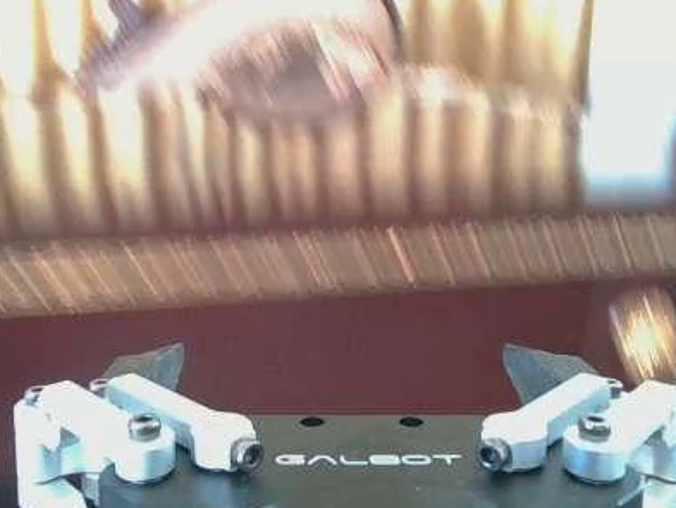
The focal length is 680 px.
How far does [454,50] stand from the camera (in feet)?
7.945

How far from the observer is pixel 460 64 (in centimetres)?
244.2

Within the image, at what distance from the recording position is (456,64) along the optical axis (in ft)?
8.005

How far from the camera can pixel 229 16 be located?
180.4cm

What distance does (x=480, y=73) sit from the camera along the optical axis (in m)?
2.456
